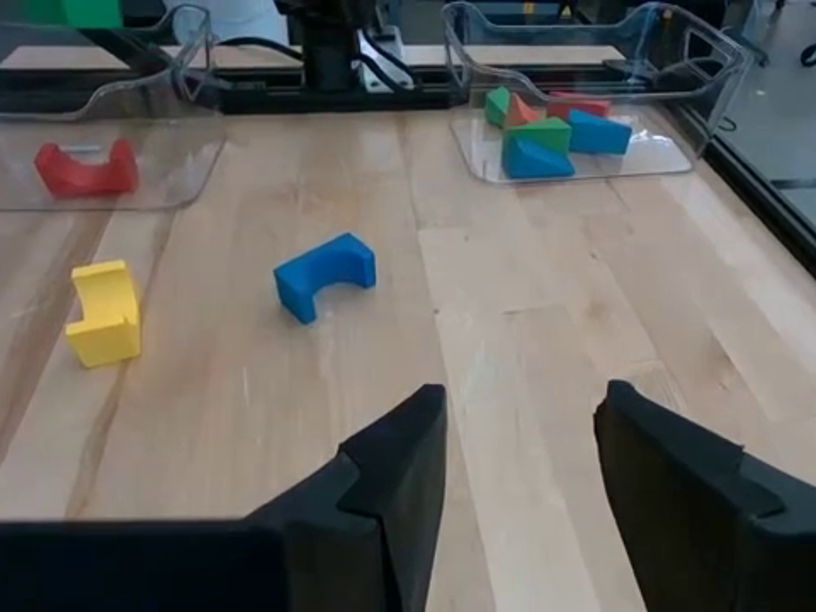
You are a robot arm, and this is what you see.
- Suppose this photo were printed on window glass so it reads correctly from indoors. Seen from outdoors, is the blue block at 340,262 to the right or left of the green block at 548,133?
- Right.
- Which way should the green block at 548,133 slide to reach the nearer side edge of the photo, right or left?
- Right.
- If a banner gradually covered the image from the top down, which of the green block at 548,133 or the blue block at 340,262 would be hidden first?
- The green block.
